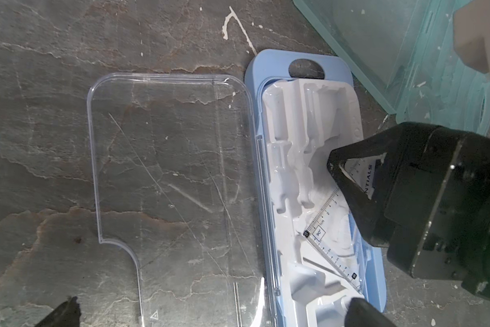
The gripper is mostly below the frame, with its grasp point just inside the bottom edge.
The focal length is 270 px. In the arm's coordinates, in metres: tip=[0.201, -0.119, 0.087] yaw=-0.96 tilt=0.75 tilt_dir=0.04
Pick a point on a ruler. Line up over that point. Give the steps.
Ruler: pixel (320, 228)
Going straight down, the gripper lands at: (156, 273)
Error right in the picture ≈ 0.116 m
Error up in the picture ≈ 0.021 m
Picture right, in the arm's axes = (cos(yaw), sin(yaw)) = (cos(-0.96), sin(-0.96)) = (0.574, -0.819)
Picture up, in the arm's axes = (-sin(yaw), cos(yaw)) = (0.819, 0.574)
Move = error right * picture right + error up * picture up = 0.116 * (0.574, -0.819) + 0.021 * (0.819, 0.574) = (0.084, -0.083) m
Goal = tip + move = (0.201, -0.119) + (0.084, -0.083) = (0.285, -0.202) m
Length of the move = sqrt(0.084^2 + (-0.083)^2) = 0.118 m
Lined up to begin with (within 0.02 m)? 0.118 >= 0.02, so no
